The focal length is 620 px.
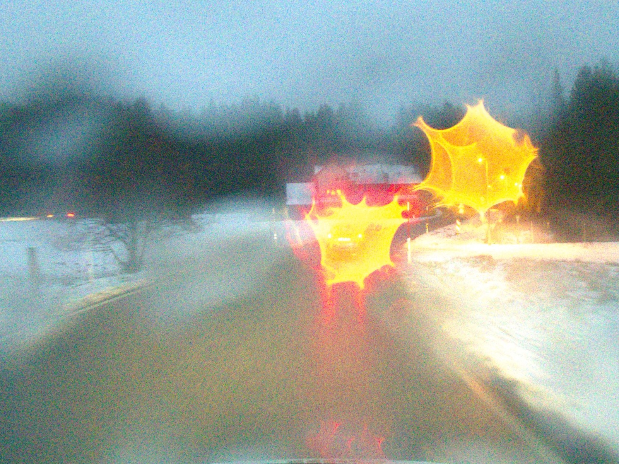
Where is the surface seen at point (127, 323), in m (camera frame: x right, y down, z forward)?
(-2.82, 1.36, 9.64)

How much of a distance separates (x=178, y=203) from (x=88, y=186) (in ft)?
16.1

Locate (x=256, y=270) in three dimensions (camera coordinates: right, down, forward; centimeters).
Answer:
(-171, 120, 2020)

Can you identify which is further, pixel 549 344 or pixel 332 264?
pixel 332 264

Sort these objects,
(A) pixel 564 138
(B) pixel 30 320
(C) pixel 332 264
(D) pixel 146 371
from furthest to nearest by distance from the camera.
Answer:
(A) pixel 564 138 > (C) pixel 332 264 > (B) pixel 30 320 > (D) pixel 146 371

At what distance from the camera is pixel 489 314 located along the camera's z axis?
39.0 feet

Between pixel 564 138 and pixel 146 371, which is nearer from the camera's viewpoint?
pixel 146 371

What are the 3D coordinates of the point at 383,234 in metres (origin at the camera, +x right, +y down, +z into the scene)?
(2.87, 0.10, 24.24)

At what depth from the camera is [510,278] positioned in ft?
55.1

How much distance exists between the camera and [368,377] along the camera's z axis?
6.63 meters

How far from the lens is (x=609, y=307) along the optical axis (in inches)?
408

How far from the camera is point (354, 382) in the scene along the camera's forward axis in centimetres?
650

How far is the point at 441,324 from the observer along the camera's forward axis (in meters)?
10.7

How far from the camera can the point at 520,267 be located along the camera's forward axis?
1854 centimetres

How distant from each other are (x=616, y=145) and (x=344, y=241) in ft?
193

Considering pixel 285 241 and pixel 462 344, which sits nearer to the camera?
pixel 462 344

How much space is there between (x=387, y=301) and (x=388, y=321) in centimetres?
299

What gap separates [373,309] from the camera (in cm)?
1197

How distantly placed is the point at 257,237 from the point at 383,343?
94.0 ft

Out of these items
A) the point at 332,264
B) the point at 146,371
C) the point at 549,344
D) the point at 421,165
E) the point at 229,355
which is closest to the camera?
the point at 146,371

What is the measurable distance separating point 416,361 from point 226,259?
20.0 metres

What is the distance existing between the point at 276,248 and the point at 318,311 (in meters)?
25.0

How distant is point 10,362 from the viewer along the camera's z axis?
22.7ft
